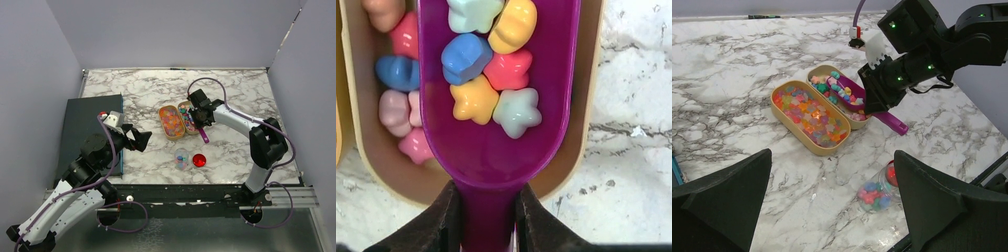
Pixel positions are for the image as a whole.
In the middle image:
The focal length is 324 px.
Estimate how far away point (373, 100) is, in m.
0.149
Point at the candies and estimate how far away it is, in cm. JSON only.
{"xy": [487, 61], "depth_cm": 13.4}
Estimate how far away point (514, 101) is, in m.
0.140
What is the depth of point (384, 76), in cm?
14.8
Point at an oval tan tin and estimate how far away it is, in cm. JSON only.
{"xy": [592, 67], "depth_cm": 13.4}
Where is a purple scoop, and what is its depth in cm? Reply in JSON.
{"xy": [557, 20], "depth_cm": 12.0}
